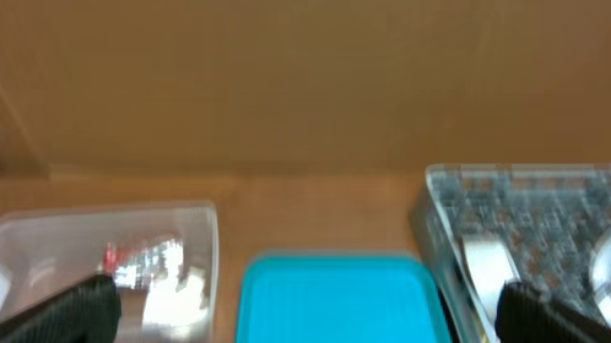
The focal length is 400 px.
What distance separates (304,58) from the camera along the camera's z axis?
0.657 metres

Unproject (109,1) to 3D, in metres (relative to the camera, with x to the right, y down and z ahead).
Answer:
(-0.293, -0.255, 0.585)

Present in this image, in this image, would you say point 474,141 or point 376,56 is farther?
point 474,141

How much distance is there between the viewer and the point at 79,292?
0.081 meters

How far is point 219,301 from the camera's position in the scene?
2.012 feet

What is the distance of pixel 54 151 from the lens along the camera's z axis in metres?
0.778

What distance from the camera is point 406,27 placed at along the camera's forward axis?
2.055 ft

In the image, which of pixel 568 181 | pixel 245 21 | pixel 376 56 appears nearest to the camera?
pixel 245 21

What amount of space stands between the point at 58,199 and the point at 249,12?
1.640 ft

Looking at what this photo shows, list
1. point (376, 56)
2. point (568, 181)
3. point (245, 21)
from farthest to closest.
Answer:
point (568, 181) > point (376, 56) > point (245, 21)

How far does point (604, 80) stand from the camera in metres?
0.715

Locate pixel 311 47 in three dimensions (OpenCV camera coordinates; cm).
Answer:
(0.9, -20.4, 64.4)

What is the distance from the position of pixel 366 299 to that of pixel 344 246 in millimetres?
103

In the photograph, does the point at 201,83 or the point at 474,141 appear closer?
the point at 201,83

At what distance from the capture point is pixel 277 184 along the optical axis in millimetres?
797

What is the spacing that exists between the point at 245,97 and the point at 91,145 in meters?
0.326

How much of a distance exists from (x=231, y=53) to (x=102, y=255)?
0.385m

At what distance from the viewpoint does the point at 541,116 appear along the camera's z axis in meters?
0.767

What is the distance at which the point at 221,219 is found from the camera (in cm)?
72.6

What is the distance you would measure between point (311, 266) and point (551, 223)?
1.488 feet

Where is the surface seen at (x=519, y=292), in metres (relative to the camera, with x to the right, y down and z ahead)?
(0.047, 0.026, 0.088)

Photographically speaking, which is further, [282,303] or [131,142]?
[131,142]

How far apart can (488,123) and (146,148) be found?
67.1cm
